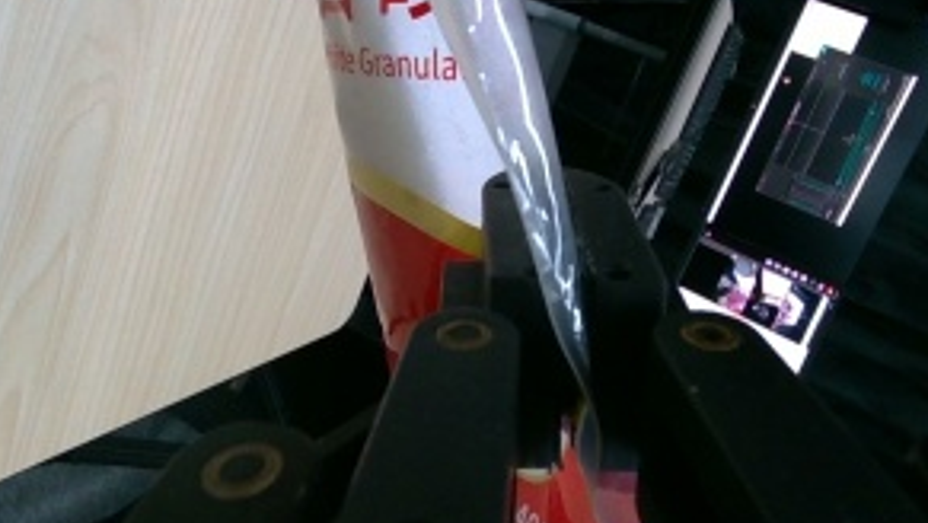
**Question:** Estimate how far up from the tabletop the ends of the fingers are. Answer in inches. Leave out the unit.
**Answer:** 9.5

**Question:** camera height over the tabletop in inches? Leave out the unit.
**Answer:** 10.5

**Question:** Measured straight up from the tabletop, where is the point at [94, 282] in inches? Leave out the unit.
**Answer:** 0.0

